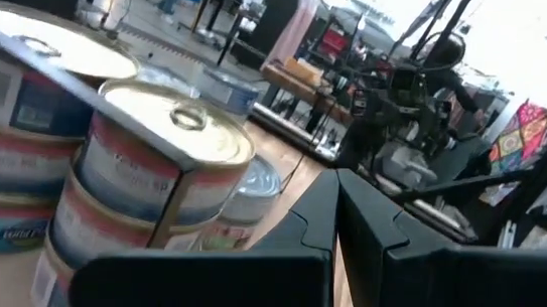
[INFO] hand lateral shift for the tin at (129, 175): Left 8.8 cm.
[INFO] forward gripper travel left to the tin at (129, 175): 2.9 cm.
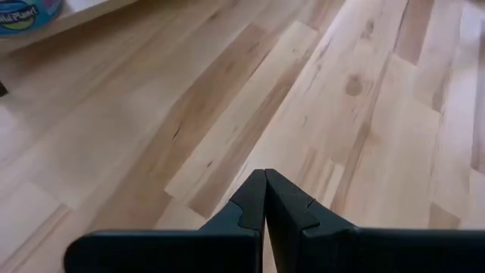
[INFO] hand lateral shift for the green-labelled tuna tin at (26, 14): Left 18.0 cm.
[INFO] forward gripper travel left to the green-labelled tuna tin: 11.4 cm.
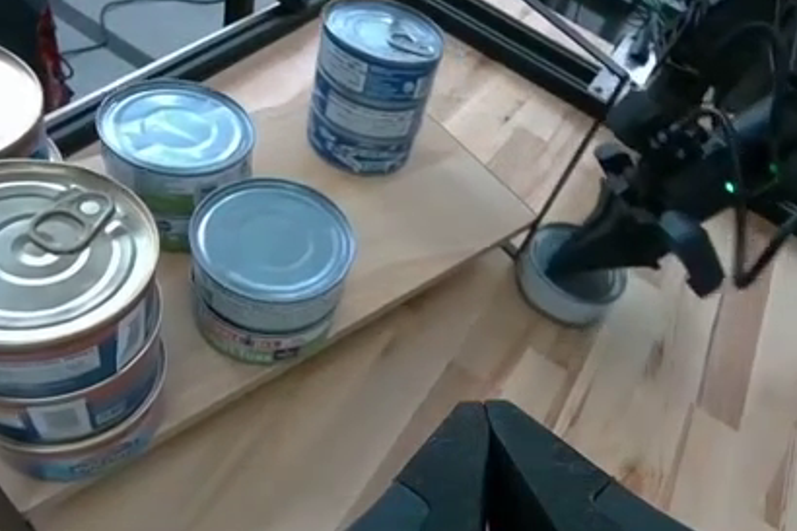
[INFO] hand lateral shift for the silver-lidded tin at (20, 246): Left 16.0 cm.
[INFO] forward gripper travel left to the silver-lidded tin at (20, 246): 12.5 cm.
